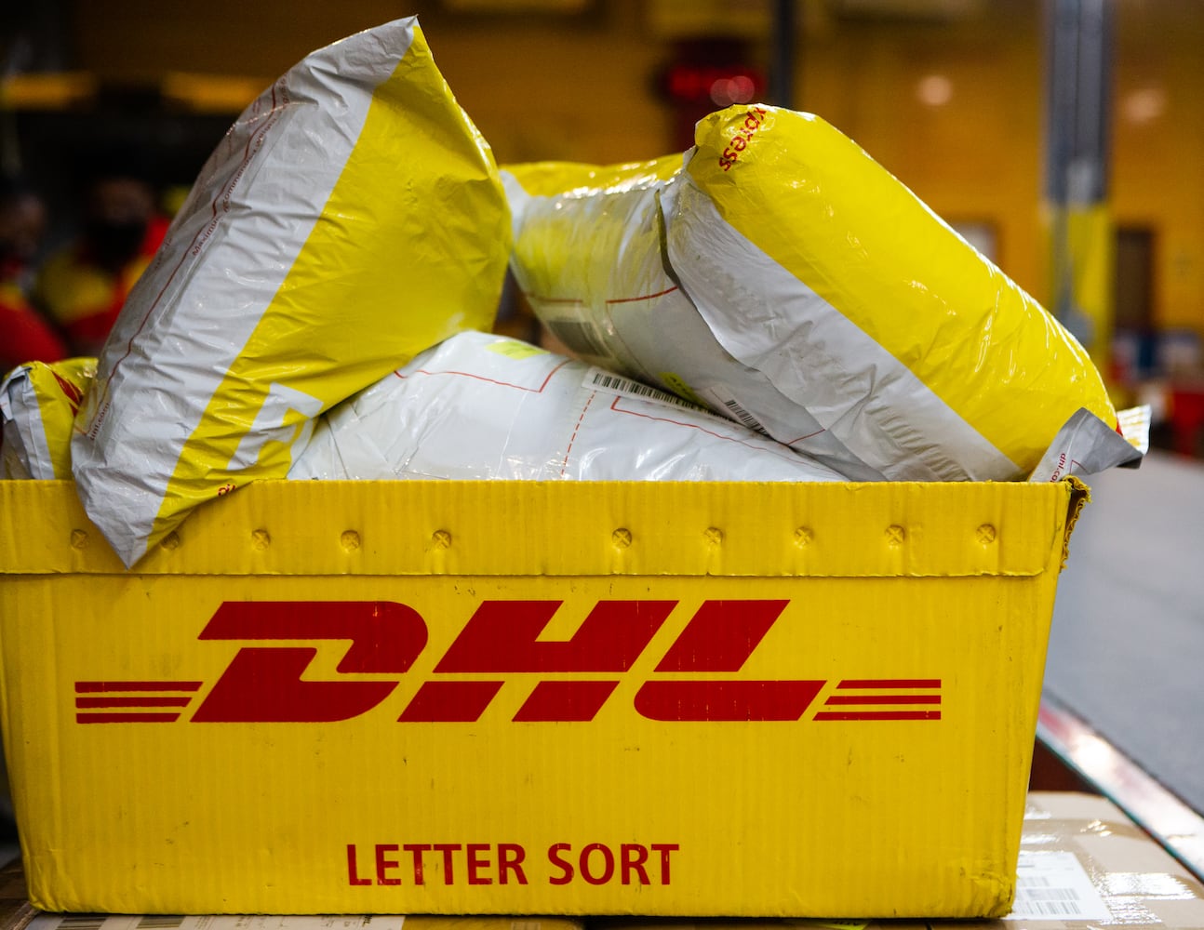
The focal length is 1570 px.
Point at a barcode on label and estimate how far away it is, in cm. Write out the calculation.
Pixel: (635, 389)
Endpoints: (585, 374), (709, 410)
Size in pixels = sqrt((709 - 585)^2 + (410 - 374)^2) = 129 px
Actual size: about 6.5 cm
Depth = focal length * actual size / size in pixels = 1570 * 6.5 / 129 = 79.1 cm
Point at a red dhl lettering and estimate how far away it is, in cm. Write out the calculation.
Pixel: (502, 660)
Endpoints: (81, 684), (936, 679)
Size in pixels = sqrt((936 - 81)^2 + (684 - 679)^2) = 855 px
Actual size: about 38.9 cm
Depth = focal length * actual size / size in pixels = 1570 * 38.9 / 855 = 71.4 cm
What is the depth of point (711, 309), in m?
0.726
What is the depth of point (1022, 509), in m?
0.702
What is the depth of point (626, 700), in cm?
71.8
